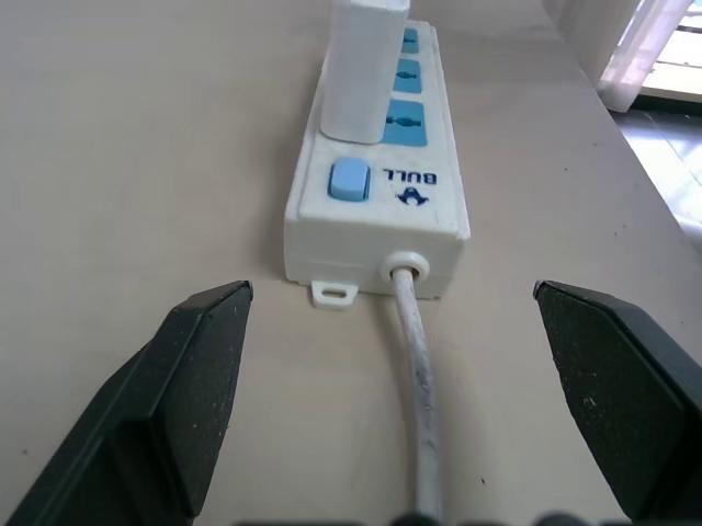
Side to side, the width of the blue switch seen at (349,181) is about 1.2 centimetres.
